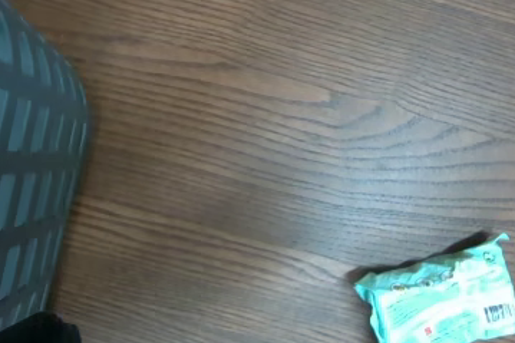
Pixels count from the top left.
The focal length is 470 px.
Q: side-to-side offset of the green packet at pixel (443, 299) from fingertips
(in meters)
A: Taken left-right from the claw, the green packet at pixel (443, 299) is located 0.108 meters right.
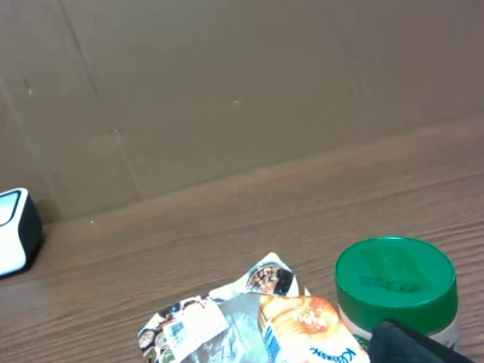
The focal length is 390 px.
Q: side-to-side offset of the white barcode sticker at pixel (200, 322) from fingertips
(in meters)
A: Taken left-right from the claw, the white barcode sticker at pixel (200, 322) is located 0.012 meters right.
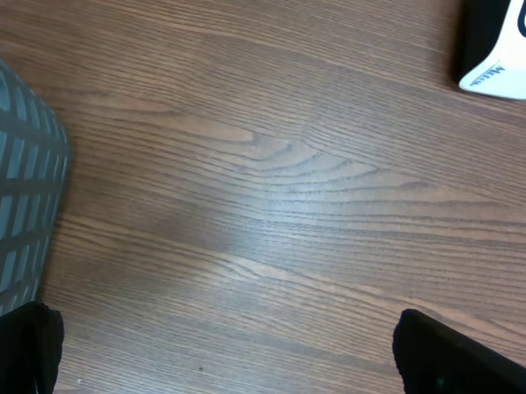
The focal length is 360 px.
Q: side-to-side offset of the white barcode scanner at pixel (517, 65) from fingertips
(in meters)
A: Taken left-right from the claw, the white barcode scanner at pixel (517, 65) is located 0.256 meters right.
